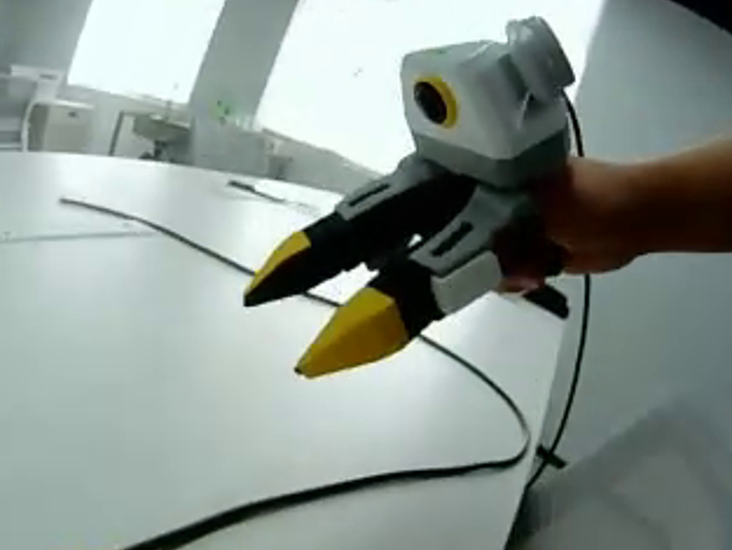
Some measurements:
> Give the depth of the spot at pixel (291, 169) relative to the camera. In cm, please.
322.4
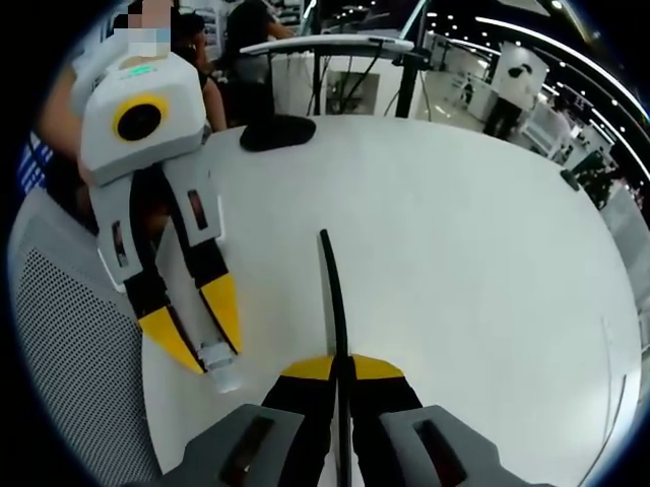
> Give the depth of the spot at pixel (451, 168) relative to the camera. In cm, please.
24.2
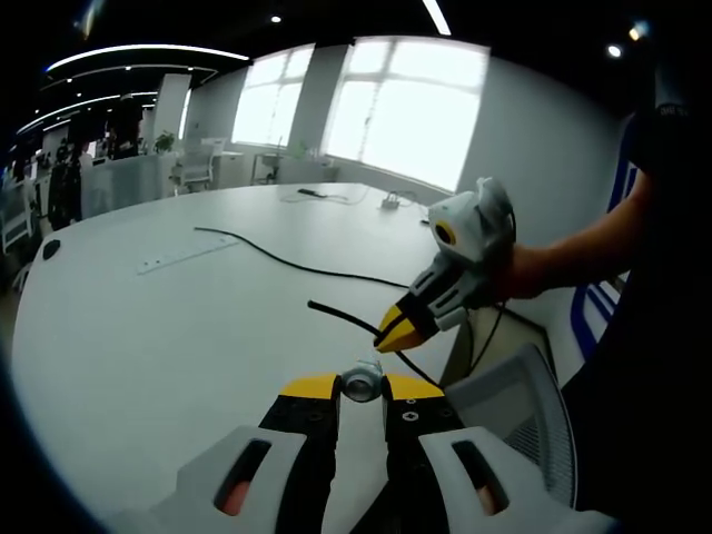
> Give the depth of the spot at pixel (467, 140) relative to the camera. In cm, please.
203.9
